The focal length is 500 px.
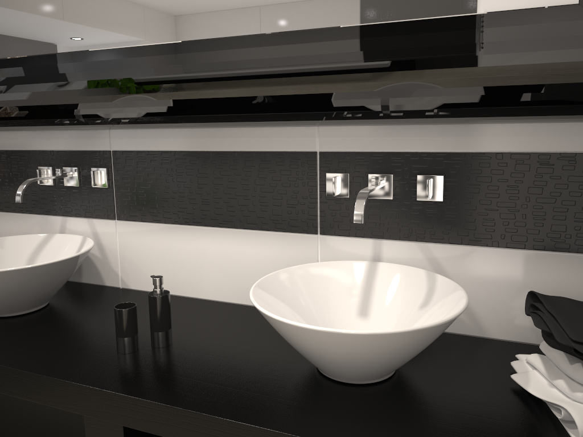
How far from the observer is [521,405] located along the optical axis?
1.15 metres

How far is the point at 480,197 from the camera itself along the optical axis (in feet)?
4.82

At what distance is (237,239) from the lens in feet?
5.93

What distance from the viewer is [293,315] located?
4.65 feet

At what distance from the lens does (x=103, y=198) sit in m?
2.02

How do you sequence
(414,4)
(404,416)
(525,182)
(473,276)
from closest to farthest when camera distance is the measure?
(404,416) → (414,4) → (525,182) → (473,276)

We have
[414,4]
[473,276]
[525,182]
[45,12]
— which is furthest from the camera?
[45,12]

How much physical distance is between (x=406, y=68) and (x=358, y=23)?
0.17 m

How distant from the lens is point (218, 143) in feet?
5.84

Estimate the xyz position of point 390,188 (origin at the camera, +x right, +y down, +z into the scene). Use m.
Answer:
(0.31, -0.04, 1.56)

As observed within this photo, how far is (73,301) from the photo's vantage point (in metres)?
1.90

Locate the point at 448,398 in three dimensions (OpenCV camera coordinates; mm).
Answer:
(370, 463, 1192)

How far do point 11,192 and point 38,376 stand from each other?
3.81ft

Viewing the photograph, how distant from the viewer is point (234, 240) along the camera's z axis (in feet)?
5.95

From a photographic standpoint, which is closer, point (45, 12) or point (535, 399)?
point (535, 399)

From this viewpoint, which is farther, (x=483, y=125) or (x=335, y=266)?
(x=335, y=266)

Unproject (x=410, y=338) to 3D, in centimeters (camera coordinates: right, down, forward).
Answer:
(26, 29, 109)

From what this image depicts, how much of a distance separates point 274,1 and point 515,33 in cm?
61

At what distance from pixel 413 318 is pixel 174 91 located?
975 mm

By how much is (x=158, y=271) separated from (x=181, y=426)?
2.87ft

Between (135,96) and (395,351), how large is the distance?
1112 millimetres

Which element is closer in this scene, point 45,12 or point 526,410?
point 526,410

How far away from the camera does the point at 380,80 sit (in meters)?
1.31
